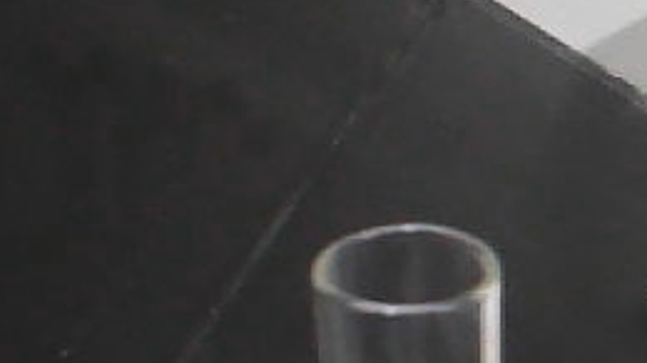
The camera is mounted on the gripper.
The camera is 22.6 cm above the work surface.
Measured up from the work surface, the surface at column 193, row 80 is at 0.0 cm.
